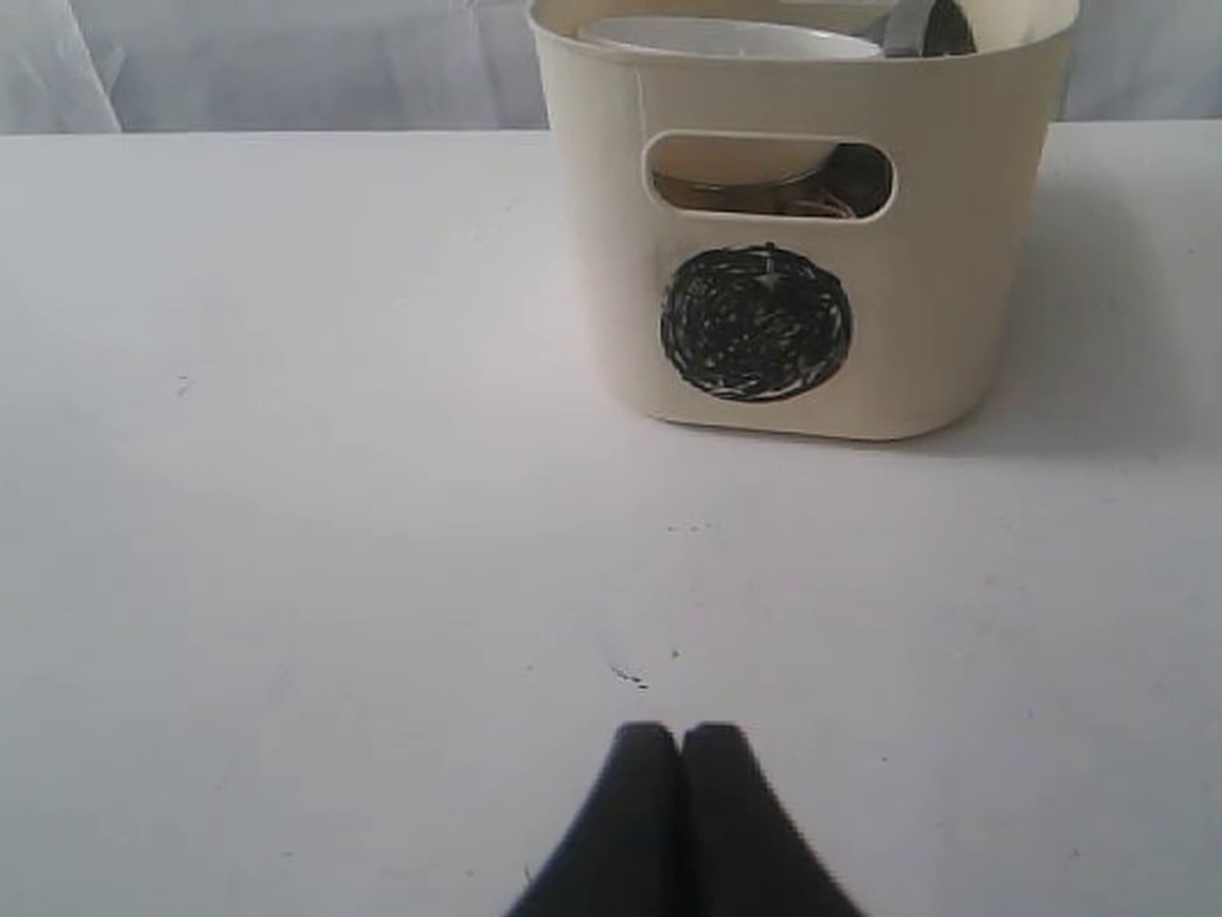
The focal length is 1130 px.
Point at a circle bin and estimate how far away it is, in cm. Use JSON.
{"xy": [855, 329], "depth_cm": 38.4}
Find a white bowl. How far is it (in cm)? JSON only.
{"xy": [721, 160], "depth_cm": 37.6}
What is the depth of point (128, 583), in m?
0.377
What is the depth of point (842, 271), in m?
0.370
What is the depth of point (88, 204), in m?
0.629
